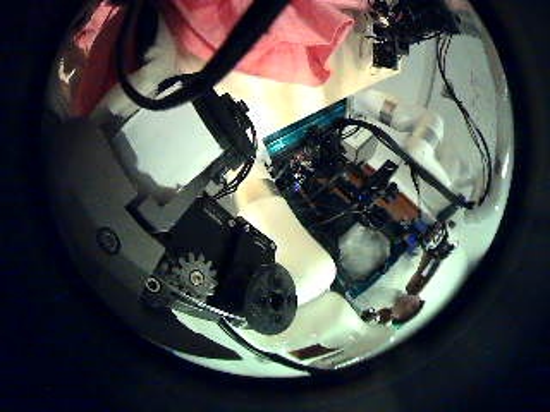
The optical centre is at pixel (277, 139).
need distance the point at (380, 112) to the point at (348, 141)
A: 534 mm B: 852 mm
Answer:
B
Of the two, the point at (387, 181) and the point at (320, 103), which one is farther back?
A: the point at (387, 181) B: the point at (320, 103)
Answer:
B
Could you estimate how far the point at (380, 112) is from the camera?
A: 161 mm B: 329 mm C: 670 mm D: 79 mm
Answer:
B
